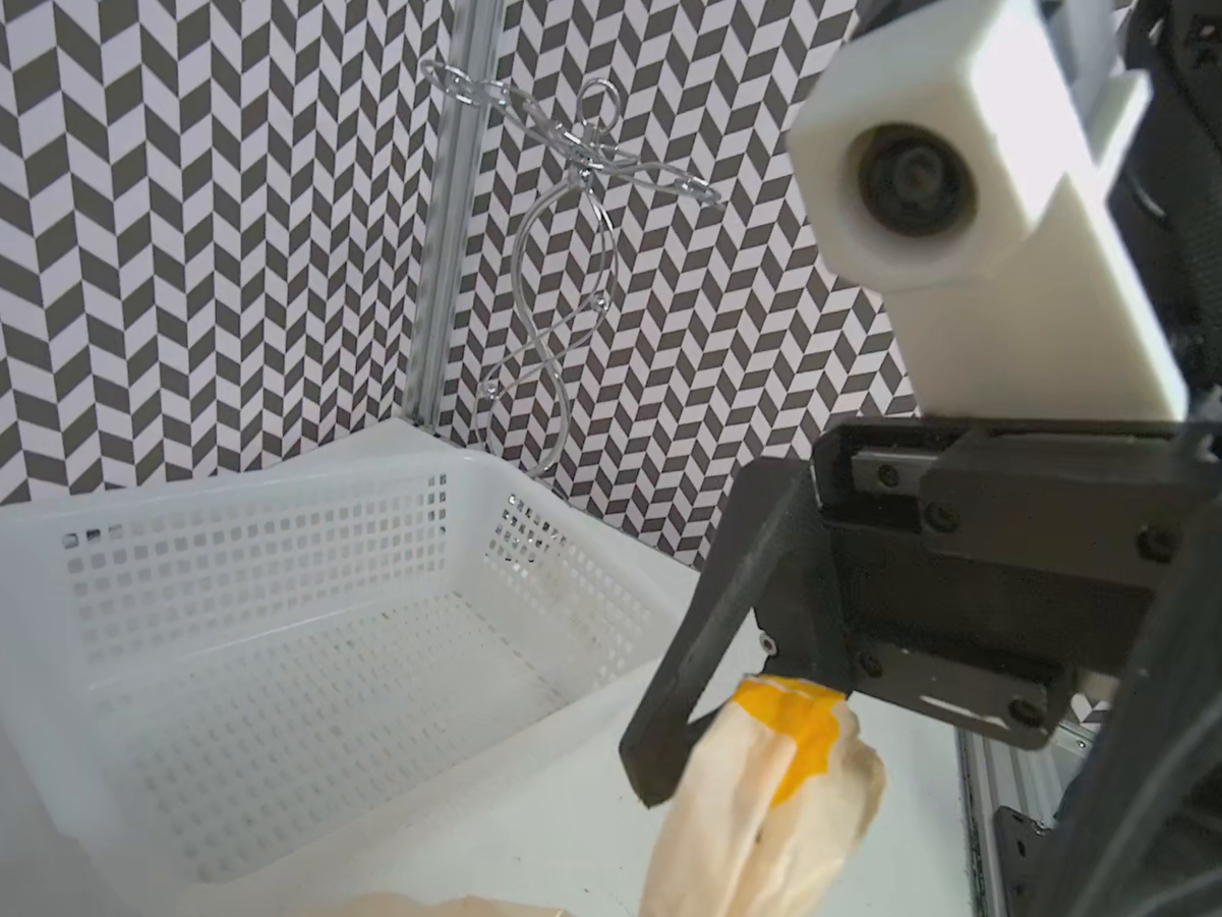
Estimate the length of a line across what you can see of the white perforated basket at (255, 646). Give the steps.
Physical size ~ 35.9 cm
Edge pixels: (19, 751), (525, 478)
Size in pixels = sqrt((525 - 19)**2 + (751 - 478)**2) = 575 px
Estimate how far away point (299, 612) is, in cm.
50.4
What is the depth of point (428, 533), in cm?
57.6
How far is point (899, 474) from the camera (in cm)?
16.5
